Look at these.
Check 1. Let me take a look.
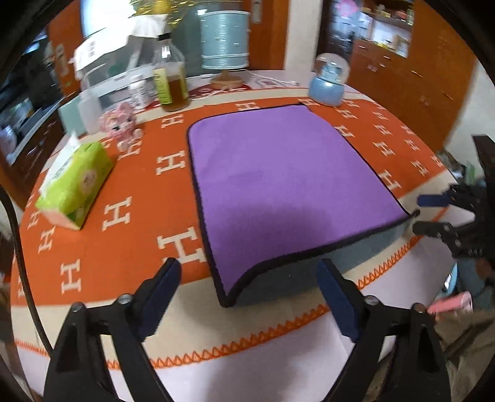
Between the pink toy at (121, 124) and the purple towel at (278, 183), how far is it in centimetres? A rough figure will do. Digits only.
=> 30
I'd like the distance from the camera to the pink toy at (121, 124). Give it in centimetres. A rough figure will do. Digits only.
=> 27
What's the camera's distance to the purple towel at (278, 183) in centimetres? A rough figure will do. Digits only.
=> 25
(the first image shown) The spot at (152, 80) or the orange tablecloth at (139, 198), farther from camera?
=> spot at (152, 80)
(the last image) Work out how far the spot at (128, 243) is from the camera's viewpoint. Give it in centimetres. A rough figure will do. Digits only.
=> 20
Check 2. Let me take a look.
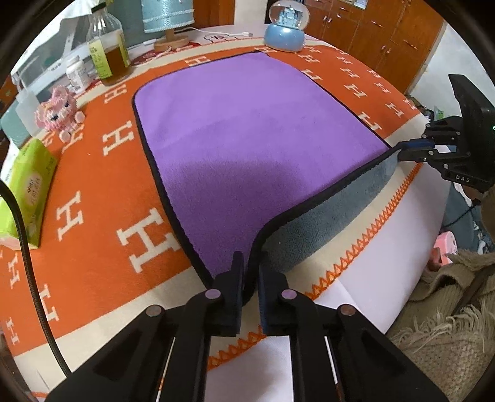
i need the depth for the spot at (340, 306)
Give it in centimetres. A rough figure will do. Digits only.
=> 7
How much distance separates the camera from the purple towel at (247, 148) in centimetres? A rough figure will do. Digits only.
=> 19
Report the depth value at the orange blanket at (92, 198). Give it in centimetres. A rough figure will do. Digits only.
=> 16
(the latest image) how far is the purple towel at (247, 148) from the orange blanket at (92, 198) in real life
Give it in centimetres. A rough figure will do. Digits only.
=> 18
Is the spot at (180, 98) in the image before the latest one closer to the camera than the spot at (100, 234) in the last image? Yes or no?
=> No.
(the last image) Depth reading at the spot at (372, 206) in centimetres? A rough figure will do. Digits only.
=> 18
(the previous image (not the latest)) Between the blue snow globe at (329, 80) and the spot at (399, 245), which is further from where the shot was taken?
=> blue snow globe at (329, 80)
